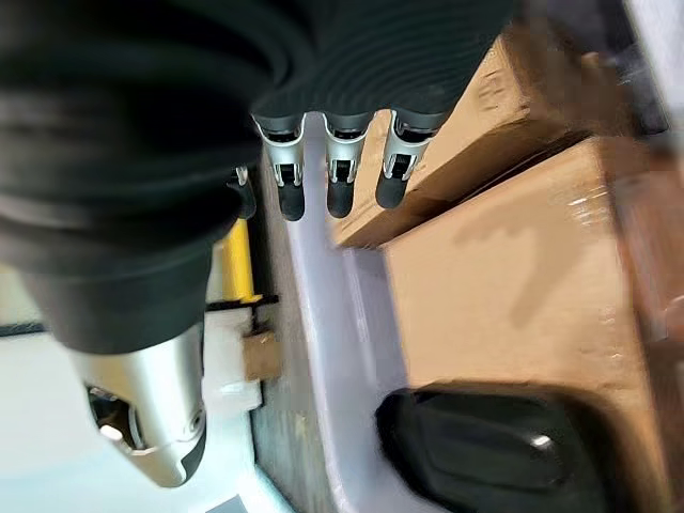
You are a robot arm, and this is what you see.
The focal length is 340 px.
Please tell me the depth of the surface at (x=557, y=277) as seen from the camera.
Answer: The surface at (x=557, y=277) has a depth from the camera of 27.4 cm.
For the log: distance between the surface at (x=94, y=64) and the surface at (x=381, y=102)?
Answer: From the surface at (x=94, y=64) to the surface at (x=381, y=102) it is 6.3 cm.
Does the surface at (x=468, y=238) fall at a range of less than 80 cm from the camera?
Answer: Yes.
